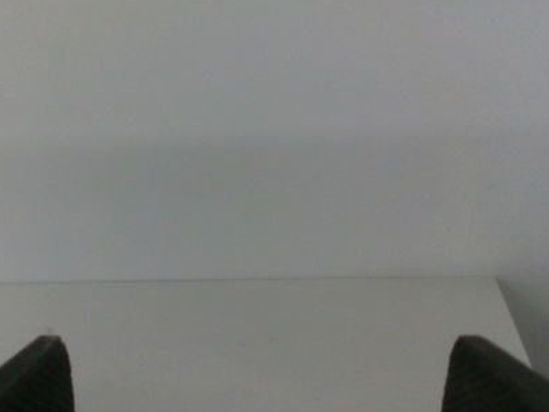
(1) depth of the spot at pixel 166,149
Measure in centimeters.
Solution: 58.7
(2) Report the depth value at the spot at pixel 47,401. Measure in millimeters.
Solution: 101
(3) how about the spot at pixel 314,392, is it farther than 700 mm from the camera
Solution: no
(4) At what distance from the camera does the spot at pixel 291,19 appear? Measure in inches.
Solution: 20.6
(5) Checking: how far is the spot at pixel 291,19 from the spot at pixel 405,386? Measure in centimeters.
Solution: 33.3
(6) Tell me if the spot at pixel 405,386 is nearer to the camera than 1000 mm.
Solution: yes
